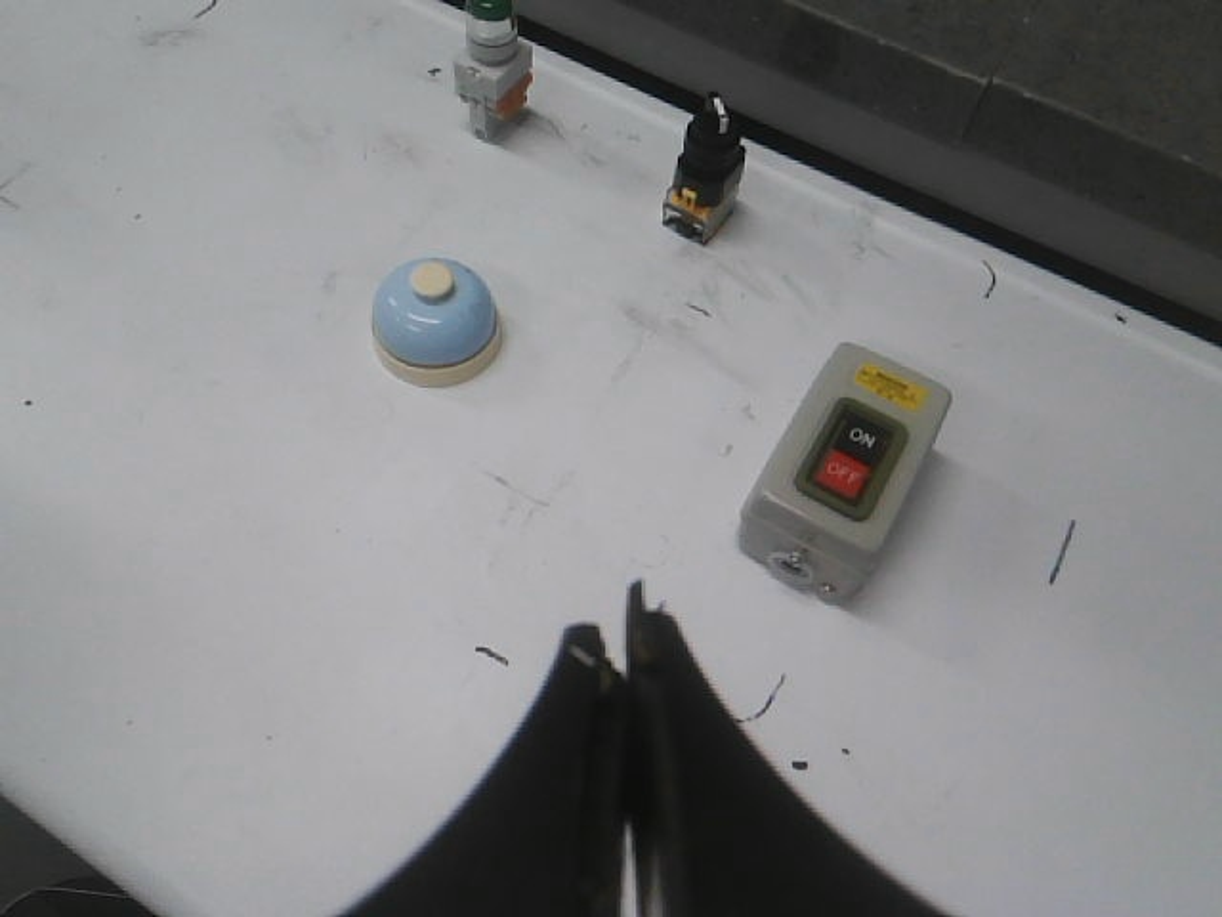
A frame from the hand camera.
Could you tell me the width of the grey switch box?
Roughly 5.4 centimeters
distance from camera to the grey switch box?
Roughly 37.8 centimeters
